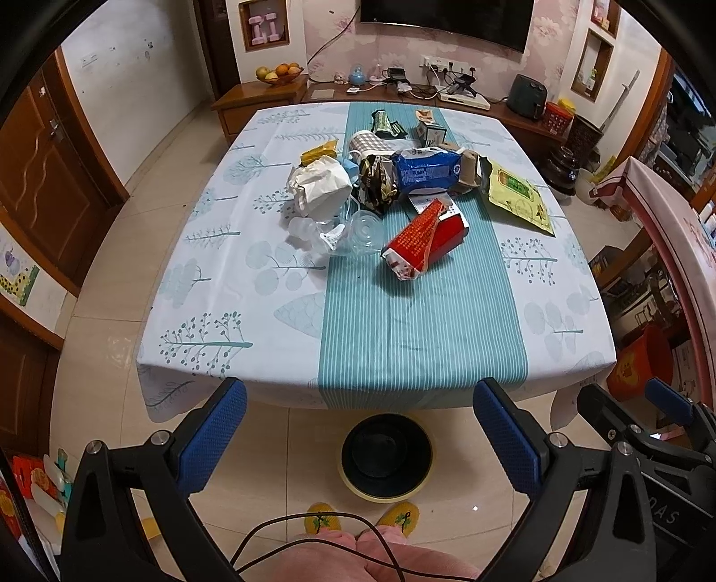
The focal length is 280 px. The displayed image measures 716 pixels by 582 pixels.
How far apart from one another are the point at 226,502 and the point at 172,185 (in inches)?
74.52

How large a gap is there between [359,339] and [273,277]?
0.126 metres

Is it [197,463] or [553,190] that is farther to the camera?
[553,190]

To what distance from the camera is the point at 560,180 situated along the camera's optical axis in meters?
1.288

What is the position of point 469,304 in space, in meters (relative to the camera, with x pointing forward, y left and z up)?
(0.299, -0.128, -0.001)

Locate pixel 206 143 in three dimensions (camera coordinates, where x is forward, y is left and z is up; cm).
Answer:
(172.6, 122.8, 129.7)

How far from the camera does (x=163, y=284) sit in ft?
1.021

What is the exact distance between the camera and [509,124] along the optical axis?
1262mm

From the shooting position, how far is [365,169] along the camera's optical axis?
31.9cm

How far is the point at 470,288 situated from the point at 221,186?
1.385ft

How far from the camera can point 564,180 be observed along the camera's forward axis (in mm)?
1279

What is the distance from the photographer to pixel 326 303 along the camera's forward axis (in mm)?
299

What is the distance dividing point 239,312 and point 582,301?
18.04 inches

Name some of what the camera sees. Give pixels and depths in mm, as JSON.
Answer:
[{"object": "black bin", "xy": [387, 456], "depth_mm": 743}, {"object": "red carton", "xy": [425, 244], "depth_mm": 277}, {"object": "blue bag", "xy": [425, 172], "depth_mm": 327}, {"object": "table", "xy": [232, 285], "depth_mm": 309}, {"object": "yellow-green packet", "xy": [519, 198], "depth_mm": 351}]

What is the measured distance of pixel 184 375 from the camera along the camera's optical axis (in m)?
0.266

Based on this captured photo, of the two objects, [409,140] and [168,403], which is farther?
[409,140]

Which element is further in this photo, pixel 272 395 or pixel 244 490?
pixel 244 490

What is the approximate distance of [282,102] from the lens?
44.18 inches
